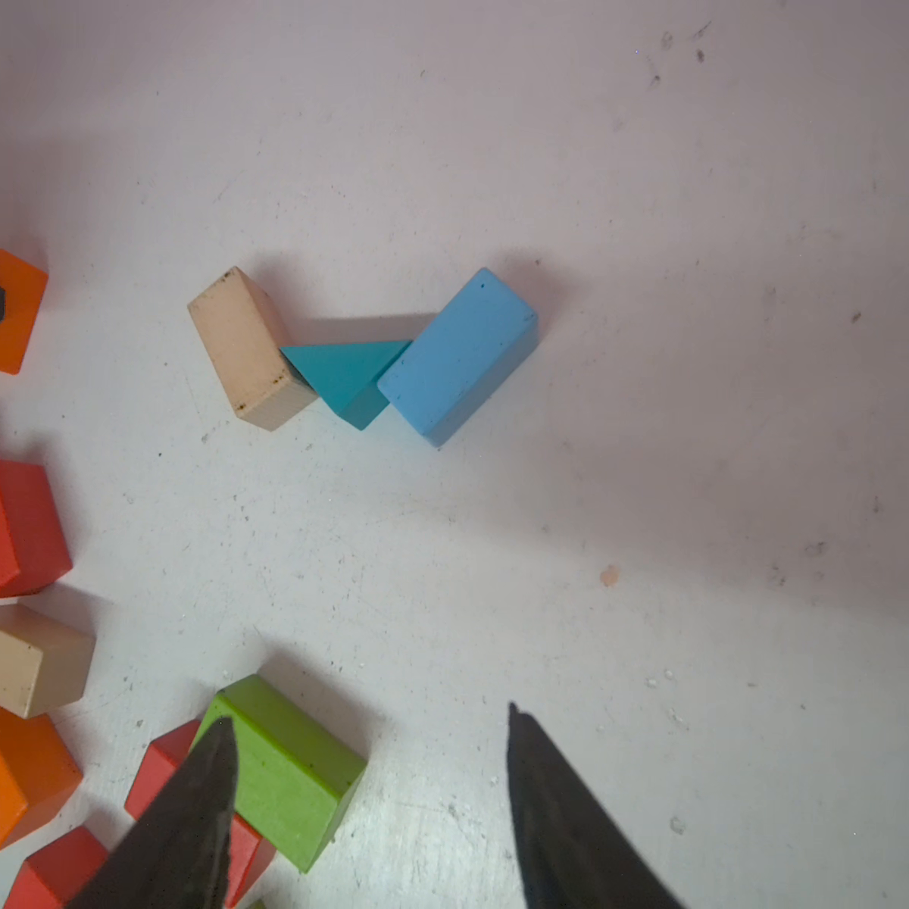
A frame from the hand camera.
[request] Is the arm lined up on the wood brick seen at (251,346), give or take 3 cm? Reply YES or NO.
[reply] NO
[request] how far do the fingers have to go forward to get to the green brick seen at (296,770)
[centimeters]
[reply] 5.5 cm
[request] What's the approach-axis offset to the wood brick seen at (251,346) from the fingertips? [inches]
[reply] 5.9 in
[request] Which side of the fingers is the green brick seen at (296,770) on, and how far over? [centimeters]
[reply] 3.1 cm left
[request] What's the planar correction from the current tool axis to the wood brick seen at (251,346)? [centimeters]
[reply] 5.6 cm left, then 2.9 cm up
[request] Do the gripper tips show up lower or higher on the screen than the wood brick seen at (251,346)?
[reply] lower
